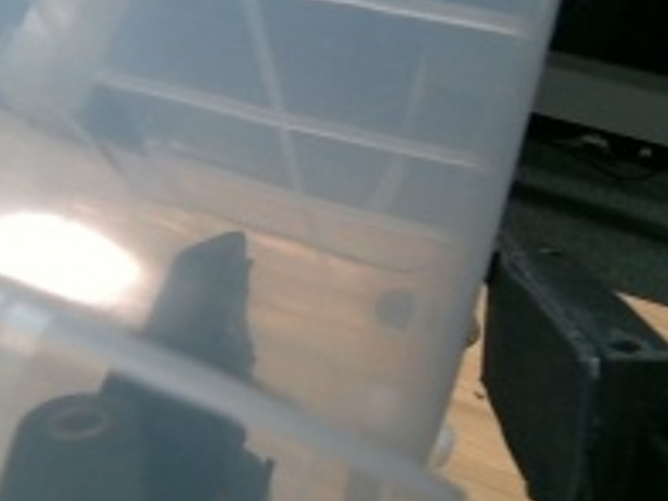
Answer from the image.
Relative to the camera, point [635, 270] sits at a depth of 166 centimetres.
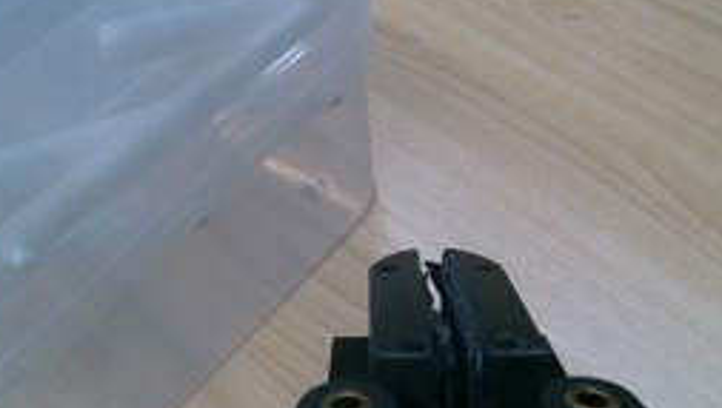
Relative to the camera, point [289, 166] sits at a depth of 21 centimetres.
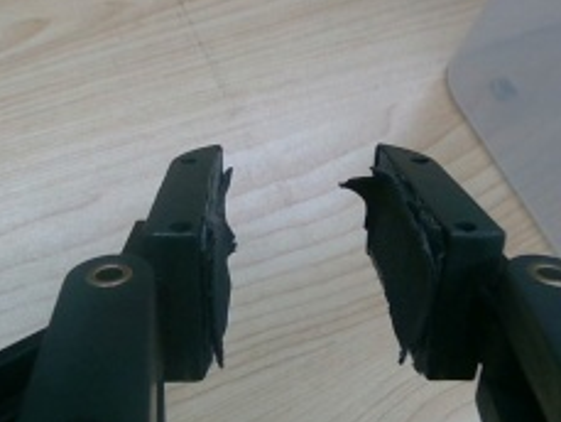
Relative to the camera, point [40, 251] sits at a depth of 19 centimetres.
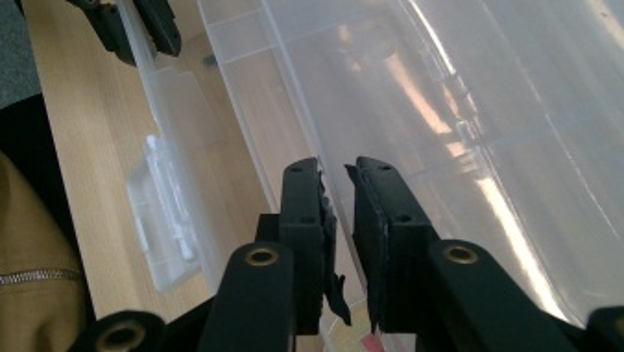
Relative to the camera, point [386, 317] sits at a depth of 8 centimetres.
